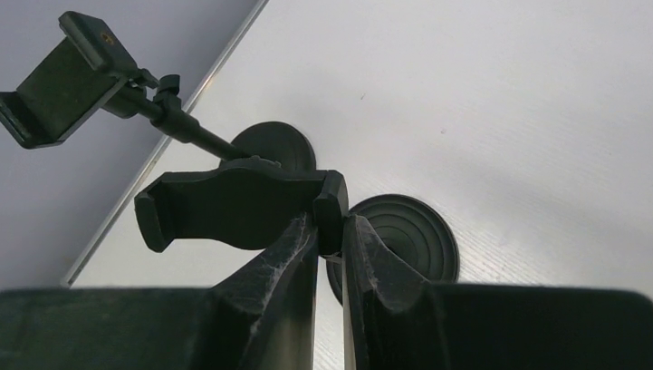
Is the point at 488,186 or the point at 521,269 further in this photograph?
the point at 488,186

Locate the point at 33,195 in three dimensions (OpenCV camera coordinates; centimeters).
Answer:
(-34.1, 1.2, 46.1)

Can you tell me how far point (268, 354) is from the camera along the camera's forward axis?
5.1 centimetres

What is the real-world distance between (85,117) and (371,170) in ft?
0.745

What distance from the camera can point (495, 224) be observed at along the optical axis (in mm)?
306

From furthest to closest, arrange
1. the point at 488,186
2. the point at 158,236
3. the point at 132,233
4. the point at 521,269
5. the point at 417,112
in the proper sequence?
the point at 132,233
the point at 417,112
the point at 488,186
the point at 521,269
the point at 158,236

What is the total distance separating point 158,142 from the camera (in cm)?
54.1

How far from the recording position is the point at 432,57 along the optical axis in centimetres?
36.8

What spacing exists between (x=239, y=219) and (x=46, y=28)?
378mm

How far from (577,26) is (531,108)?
8.4 centimetres

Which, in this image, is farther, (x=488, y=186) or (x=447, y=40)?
(x=447, y=40)

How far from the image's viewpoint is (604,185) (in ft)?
0.928

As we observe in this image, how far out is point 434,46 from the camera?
1.216ft

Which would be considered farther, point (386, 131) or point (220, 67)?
point (220, 67)

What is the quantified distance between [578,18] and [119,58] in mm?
354

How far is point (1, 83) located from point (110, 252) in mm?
206

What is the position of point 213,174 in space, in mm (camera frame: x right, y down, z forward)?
(-42, -4, 147)

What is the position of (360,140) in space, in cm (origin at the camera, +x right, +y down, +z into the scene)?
(3.3, -4.3, 37.5)

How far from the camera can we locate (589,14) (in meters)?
0.321

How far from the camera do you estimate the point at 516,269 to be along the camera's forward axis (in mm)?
291

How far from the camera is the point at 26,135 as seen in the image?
0.210 metres

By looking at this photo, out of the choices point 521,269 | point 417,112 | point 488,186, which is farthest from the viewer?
point 417,112

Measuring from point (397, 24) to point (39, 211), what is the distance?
18.42 inches
